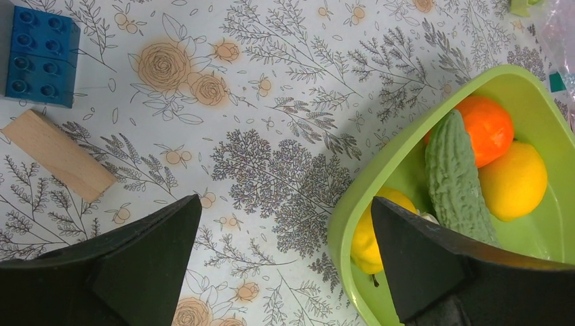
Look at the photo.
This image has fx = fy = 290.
- Cropping away the half of the image with the blue brick at (36, 58), which half would be kept, right or left?
= right
- Would an arrow drawn from the gripper pointing away from the wooden block at (57, 154) aim to the right or left?
= right
- Which vertical edge of the frame is not the closest one to the blue brick at (36, 58), right or left?
= right
- Moving the wooden block at (57, 154) away from the photo's centre by pushing: which side is the pusher on, left or right?
= right
